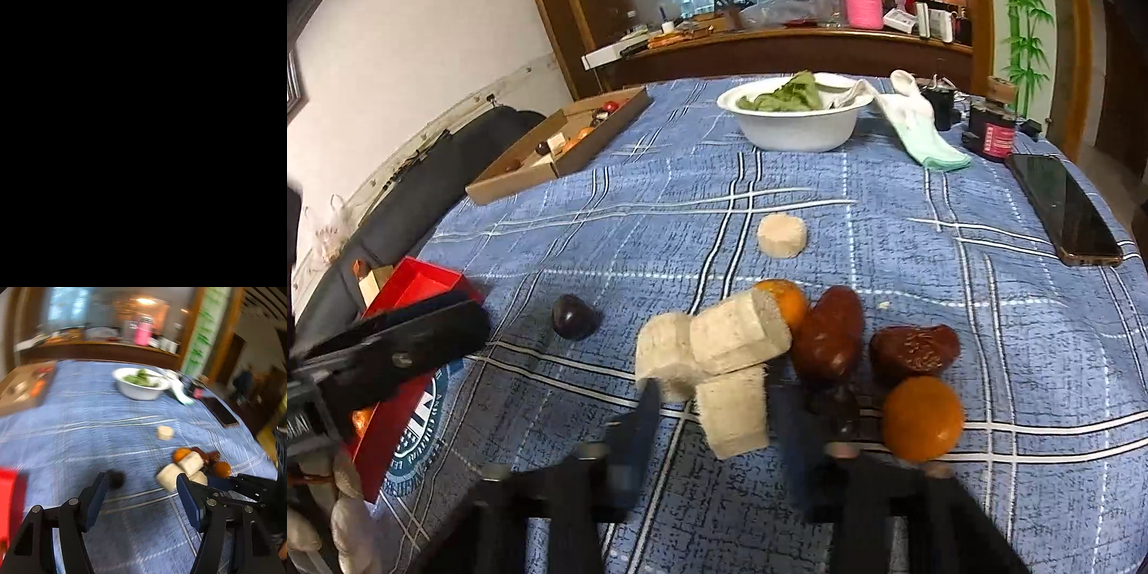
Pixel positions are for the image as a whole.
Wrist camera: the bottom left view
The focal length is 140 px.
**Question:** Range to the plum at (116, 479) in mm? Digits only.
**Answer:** 165

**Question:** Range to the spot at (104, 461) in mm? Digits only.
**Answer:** 192

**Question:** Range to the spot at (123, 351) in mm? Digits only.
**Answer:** 669

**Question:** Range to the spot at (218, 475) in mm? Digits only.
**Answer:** 202

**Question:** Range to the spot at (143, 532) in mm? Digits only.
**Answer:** 129

